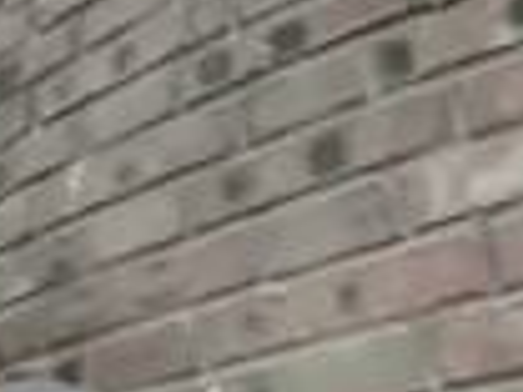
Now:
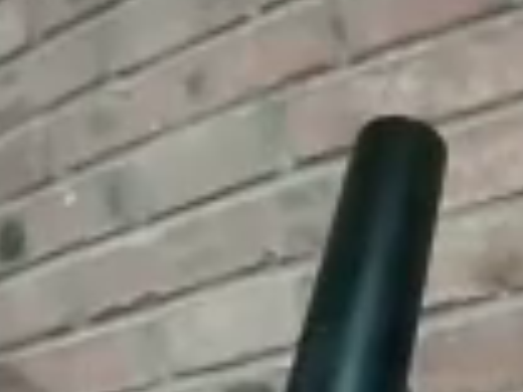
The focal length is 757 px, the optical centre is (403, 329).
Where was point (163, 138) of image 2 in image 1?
[312, 346]
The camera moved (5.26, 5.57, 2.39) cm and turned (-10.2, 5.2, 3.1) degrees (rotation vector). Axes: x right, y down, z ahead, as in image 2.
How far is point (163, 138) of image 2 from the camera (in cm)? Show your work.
Same point in image 1: (312, 346)
Lens distortion: too large to triangulate
Depth: about 51.9 cm
